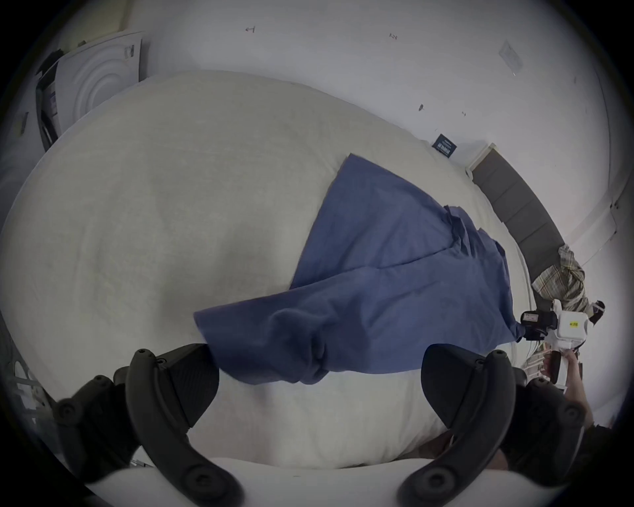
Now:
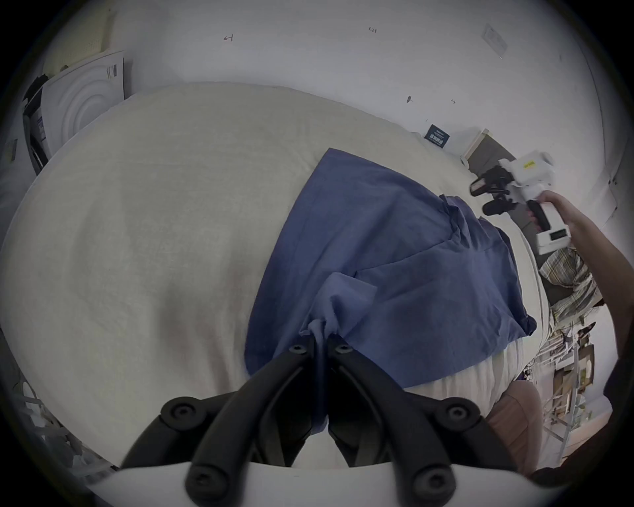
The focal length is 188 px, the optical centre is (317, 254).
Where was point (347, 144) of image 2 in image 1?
[364, 150]
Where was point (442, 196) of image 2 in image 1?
[446, 207]
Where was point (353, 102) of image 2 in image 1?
[367, 105]
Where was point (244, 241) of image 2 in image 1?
[279, 234]
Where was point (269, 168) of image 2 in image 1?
[298, 168]
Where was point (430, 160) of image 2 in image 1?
[437, 171]
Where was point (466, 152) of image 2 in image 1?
[471, 163]
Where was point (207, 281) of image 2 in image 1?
[245, 267]
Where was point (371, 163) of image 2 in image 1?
[387, 171]
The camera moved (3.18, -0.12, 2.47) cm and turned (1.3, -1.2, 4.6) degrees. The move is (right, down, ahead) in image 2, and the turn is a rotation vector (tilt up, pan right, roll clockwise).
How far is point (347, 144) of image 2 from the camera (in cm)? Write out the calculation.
Same point in image 1: (364, 150)
Lens distortion: too large to triangulate
Estimated depth ≈ 35.4 cm
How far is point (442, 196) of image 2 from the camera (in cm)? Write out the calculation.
Same point in image 1: (446, 207)
Lens distortion: too large to triangulate
Estimated depth ≈ 32.1 cm
